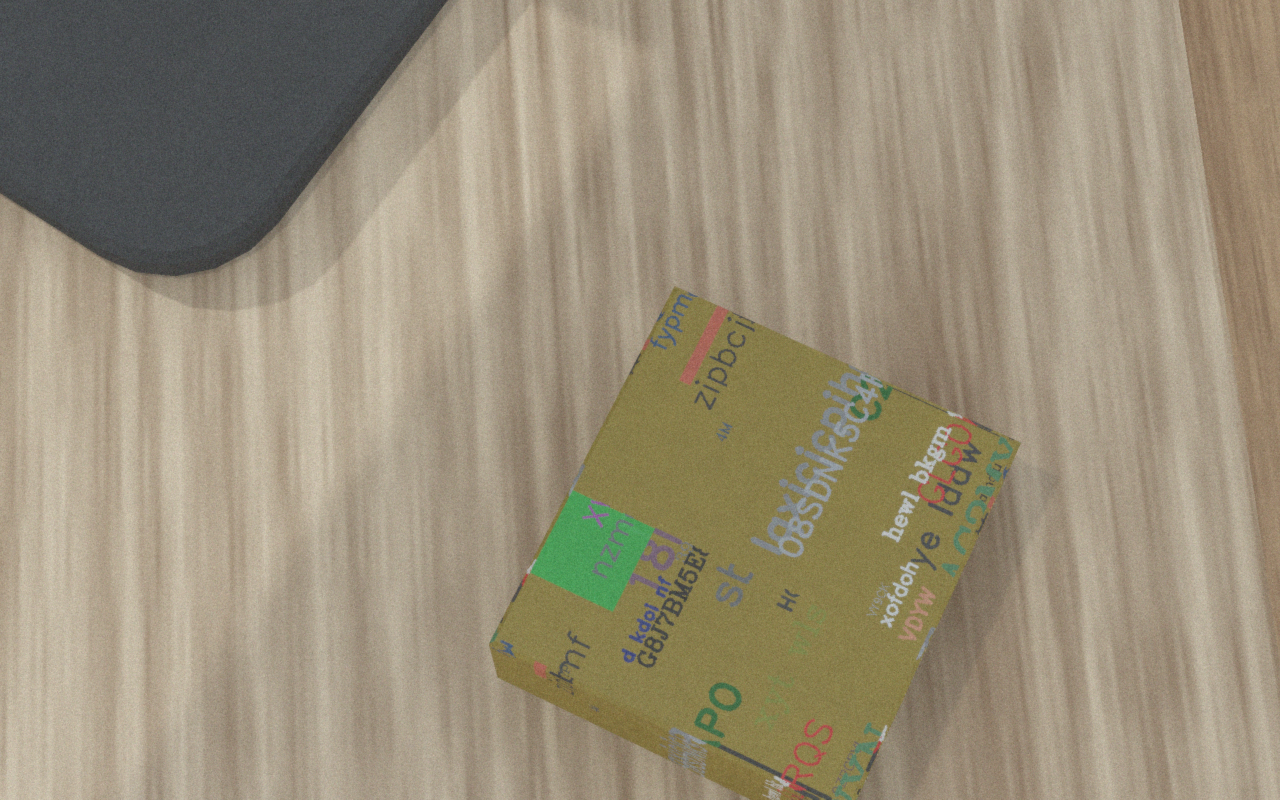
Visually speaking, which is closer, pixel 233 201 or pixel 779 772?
pixel 779 772

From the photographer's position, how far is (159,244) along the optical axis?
498 mm

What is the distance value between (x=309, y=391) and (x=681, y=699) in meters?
0.104

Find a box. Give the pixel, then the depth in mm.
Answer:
(752,557), 457 mm

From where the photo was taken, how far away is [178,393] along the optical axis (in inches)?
19.63

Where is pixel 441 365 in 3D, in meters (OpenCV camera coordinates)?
(-0.039, -0.007, 0.500)

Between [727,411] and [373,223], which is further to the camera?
[373,223]

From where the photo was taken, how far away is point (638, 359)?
0.470 metres

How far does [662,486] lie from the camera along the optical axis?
46.2 centimetres

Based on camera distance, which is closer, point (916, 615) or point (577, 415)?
point (916, 615)

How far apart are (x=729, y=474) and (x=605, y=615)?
35 millimetres

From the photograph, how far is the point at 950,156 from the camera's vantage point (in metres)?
0.514

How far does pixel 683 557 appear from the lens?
0.457 m

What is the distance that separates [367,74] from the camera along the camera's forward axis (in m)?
0.511

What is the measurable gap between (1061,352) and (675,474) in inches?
3.50

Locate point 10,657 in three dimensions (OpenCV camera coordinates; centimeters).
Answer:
(-12.0, 4.9, 48.2)

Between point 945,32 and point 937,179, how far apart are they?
0.033 metres

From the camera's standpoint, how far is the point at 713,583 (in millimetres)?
456
